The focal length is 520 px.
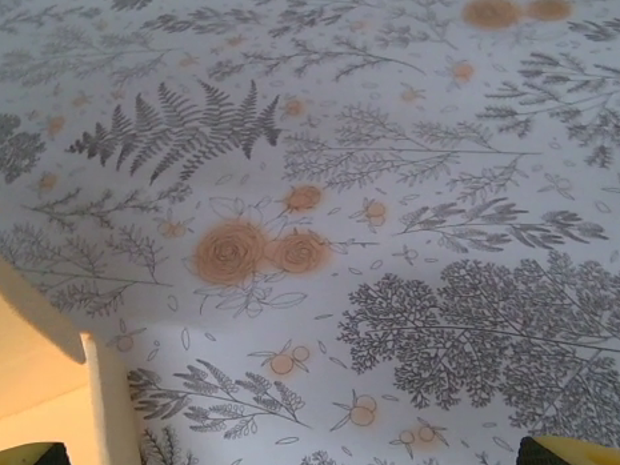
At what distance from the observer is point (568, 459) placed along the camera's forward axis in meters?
0.08

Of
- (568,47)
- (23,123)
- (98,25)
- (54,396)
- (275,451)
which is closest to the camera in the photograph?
(275,451)

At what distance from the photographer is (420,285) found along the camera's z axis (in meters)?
0.28

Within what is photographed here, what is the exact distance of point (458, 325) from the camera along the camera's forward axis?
26.4cm

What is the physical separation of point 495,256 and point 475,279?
18 mm

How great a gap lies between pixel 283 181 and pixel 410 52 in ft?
0.47

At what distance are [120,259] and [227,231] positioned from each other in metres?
0.07

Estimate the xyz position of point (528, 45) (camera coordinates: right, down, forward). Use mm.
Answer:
(152, -129, 374)

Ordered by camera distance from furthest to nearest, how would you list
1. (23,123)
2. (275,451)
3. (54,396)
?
(23,123), (54,396), (275,451)

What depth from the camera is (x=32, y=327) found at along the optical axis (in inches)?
8.57

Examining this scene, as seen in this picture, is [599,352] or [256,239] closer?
[599,352]

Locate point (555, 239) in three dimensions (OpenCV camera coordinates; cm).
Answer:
(13.2, 0.4, 28.5)

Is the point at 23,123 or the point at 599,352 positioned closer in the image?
the point at 599,352

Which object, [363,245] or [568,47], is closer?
[363,245]

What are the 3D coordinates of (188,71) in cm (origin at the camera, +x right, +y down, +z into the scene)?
(-9.4, -12.5, 40.8)

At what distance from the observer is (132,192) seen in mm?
343

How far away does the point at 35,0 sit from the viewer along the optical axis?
500 mm

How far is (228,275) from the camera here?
29.8 centimetres

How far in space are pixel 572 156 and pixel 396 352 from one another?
0.535 feet

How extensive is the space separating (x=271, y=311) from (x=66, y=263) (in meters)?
0.14

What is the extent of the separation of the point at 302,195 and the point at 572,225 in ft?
0.50

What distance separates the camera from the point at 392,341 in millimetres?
263

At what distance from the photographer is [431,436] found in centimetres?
23.5
